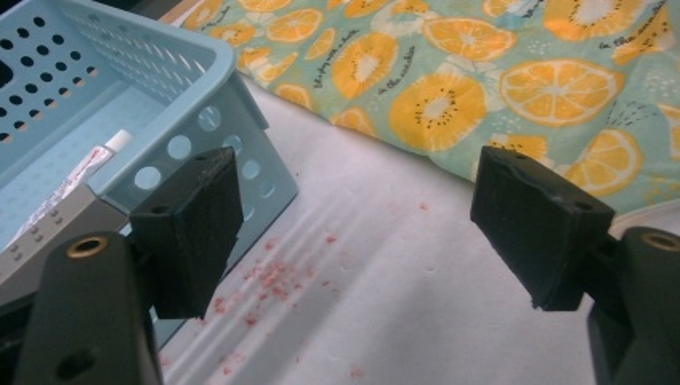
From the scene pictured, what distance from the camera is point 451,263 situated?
0.463ft

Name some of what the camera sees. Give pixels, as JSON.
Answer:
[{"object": "basket", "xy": [242, 153]}]

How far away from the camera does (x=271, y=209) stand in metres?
0.174

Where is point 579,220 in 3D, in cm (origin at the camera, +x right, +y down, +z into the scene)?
(4.8, 0.6, 7.0)

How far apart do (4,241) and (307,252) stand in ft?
0.774

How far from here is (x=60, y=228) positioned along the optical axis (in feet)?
0.311

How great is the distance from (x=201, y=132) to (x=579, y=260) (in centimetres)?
11.8

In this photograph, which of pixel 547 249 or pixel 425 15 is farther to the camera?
pixel 425 15

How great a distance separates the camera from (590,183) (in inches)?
5.24

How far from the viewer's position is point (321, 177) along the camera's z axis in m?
0.188

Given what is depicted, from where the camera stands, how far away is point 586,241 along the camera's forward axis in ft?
0.234

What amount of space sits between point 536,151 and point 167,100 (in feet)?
0.786

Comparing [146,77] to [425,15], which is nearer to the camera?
[425,15]

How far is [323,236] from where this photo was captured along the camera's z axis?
167 mm

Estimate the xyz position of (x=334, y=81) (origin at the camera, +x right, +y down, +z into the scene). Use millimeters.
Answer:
(-4, -69, 215)

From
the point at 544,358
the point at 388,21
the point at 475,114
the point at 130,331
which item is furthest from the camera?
the point at 388,21

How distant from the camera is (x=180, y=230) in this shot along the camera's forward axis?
0.071 meters

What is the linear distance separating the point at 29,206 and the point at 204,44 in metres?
0.235
